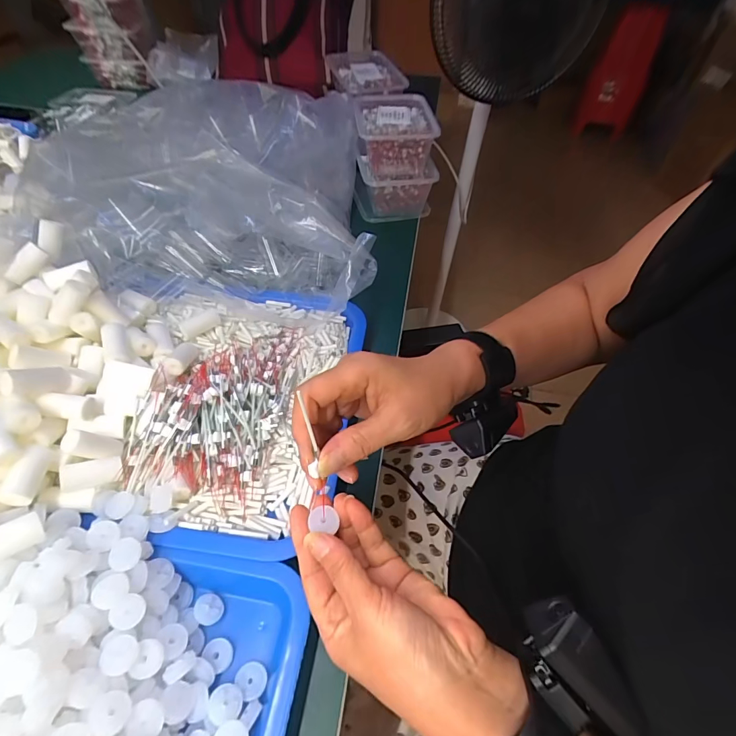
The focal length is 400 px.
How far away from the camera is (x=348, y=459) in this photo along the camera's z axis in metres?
0.249

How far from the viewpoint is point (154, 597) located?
0.282 metres

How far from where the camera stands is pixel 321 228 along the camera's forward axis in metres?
0.487

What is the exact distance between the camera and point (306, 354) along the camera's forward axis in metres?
0.429

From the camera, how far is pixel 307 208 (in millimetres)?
475

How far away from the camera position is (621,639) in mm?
209

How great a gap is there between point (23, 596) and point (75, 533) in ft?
0.159

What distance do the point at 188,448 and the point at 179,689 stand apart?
162 millimetres

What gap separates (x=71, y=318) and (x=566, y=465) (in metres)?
0.439

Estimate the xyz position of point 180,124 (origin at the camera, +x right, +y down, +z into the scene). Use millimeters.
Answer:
(-257, -335, 546)

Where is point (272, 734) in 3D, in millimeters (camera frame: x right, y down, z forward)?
(-58, 224, 242)

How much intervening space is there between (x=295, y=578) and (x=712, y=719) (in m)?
0.238

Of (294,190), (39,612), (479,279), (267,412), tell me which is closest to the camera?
(39,612)

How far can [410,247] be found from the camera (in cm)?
65.5

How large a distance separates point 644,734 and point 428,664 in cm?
11.9

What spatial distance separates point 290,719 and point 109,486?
8.45 inches

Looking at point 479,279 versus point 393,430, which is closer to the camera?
point 393,430

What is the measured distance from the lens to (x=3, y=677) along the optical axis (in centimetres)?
21.3

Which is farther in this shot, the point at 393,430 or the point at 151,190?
the point at 151,190

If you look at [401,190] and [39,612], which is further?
[401,190]

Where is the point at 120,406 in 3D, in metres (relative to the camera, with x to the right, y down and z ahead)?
(-0.218, 0.034, 0.351)

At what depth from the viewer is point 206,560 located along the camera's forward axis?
30.0 cm

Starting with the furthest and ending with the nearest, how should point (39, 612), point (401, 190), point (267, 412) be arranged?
1. point (401, 190)
2. point (267, 412)
3. point (39, 612)
